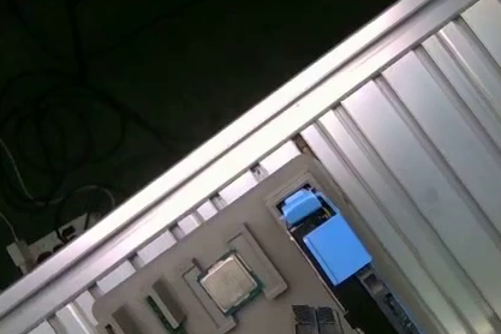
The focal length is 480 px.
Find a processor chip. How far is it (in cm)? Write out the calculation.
Position in the image: (228, 280)
Edge pixels: (215, 263), (242, 301)
Span in the image = √((242 − 215)² + (301 − 263)²) = 47 px
Real span ≈ 3.5 cm
Depth = focal length × real span / span in the image = 480 × 3.5 / 47 = 35.7 cm
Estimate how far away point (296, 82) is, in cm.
37.5
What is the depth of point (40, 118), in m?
1.216
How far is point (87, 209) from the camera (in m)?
1.204
